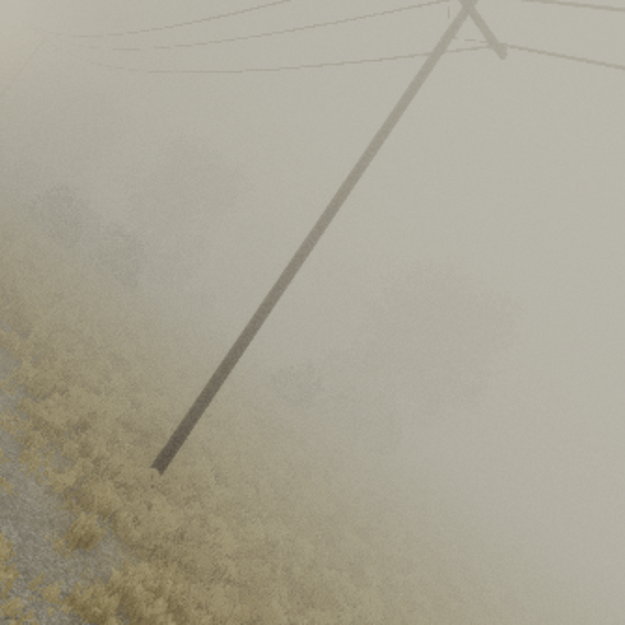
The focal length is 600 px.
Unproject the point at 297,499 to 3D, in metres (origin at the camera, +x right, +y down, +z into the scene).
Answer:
(-0.57, 5.02, 17.63)

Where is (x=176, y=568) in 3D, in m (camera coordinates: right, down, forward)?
(-2.04, 3.63, 9.07)

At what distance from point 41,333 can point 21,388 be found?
460cm

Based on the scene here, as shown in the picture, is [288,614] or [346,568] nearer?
[288,614]

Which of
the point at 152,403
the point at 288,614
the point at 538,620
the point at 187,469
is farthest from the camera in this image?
the point at 538,620

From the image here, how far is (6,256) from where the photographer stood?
20.8 meters

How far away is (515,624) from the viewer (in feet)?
73.2

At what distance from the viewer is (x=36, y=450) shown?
1016 cm

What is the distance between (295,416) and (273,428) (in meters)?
7.82

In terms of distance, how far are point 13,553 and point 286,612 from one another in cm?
564

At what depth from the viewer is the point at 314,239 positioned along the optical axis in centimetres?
1227

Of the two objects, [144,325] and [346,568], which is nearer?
[346,568]

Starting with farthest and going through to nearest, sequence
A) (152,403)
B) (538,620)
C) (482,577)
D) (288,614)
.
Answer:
(482,577) > (538,620) > (152,403) > (288,614)

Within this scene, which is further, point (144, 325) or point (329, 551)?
point (144, 325)

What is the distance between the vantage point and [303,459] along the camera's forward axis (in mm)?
24299
